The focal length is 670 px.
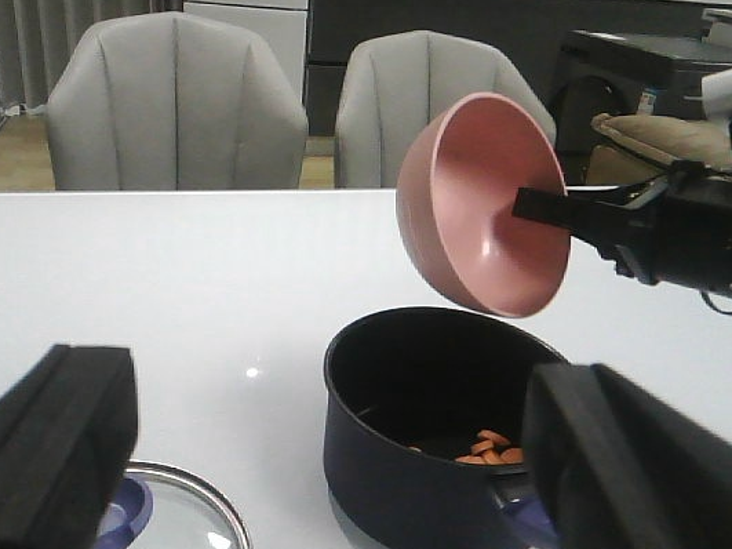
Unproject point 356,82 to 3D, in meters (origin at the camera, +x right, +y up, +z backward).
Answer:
(-0.019, 0.381, -1.324)

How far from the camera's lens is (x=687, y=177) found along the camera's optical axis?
391 millimetres

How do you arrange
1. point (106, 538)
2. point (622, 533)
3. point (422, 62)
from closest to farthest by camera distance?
point (622, 533) → point (106, 538) → point (422, 62)

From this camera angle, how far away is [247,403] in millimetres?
533

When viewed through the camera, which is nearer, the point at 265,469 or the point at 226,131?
the point at 265,469

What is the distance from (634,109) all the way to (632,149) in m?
0.307

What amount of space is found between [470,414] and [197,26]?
1.069 meters

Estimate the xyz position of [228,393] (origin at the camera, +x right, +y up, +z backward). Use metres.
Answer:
(-0.110, -0.095, -0.541)

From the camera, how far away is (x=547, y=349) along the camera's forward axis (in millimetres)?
470

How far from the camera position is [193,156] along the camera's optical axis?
1.341 m

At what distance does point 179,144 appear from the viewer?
133.6 centimetres

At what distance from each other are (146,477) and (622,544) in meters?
0.429

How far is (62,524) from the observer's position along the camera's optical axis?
0.074 metres

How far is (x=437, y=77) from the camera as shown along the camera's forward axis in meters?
1.426

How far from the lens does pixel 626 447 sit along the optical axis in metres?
0.085

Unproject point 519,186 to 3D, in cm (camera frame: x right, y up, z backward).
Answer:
(10.0, 5.8, -44.7)

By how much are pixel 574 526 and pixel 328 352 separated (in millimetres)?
358

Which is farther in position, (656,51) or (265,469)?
(656,51)

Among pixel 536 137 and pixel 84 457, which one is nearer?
pixel 84 457

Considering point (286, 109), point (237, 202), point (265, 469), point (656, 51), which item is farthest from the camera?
point (656, 51)

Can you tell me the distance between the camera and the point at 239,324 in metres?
0.635

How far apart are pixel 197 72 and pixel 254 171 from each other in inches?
8.78

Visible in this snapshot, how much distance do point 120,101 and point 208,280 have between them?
2.309 feet
